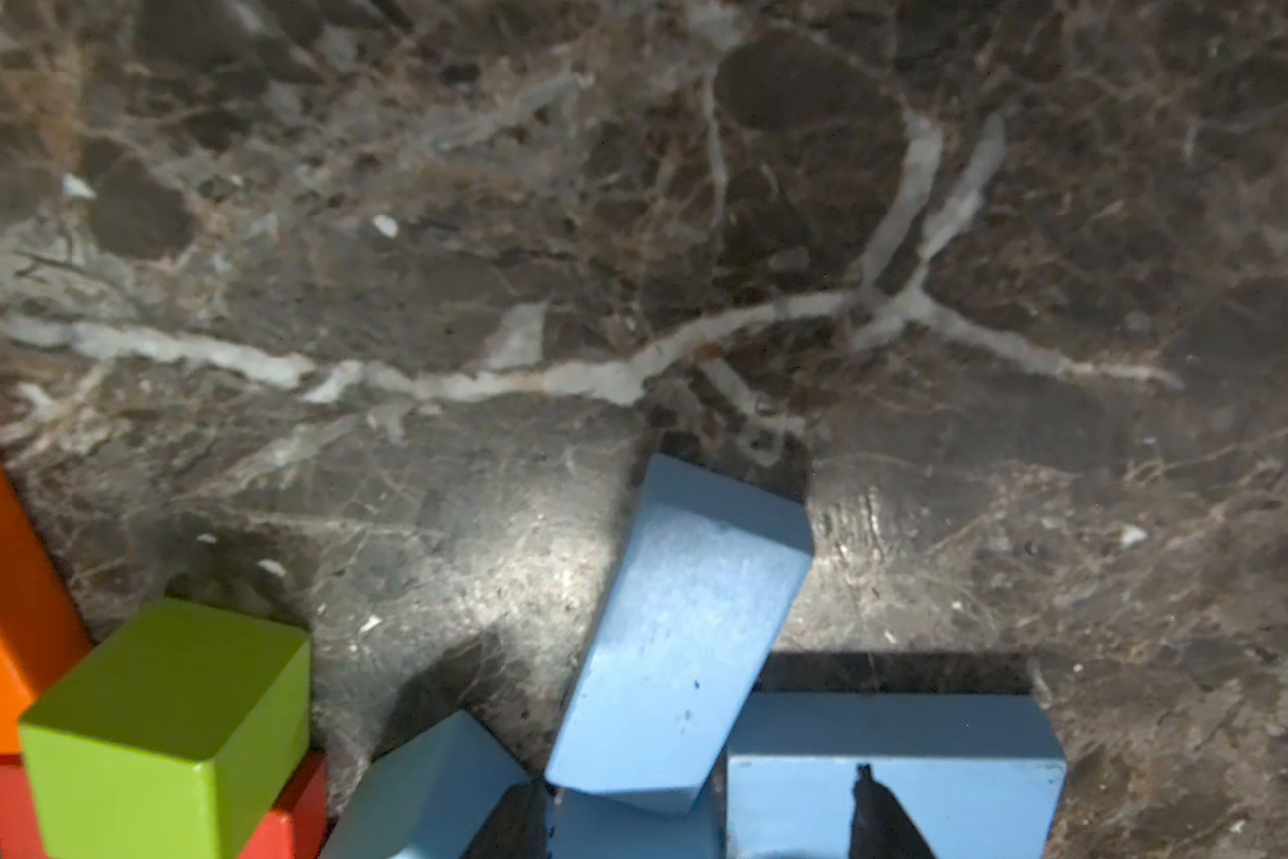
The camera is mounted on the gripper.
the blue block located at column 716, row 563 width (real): 28 millimeters.
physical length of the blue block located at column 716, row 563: 61 millimeters.
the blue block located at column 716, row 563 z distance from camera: 105 millimeters.
